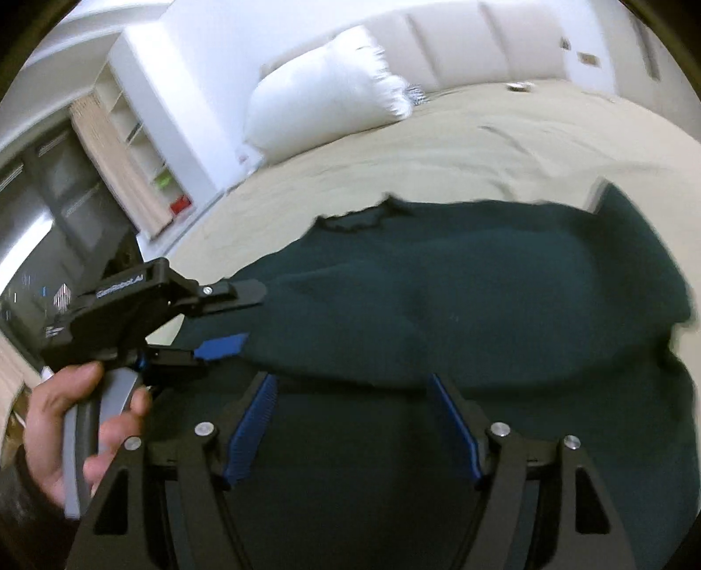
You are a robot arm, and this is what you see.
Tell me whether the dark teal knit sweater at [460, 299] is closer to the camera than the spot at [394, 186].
yes

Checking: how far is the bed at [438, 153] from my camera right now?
~0.434 m

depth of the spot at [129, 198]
~1.639 m

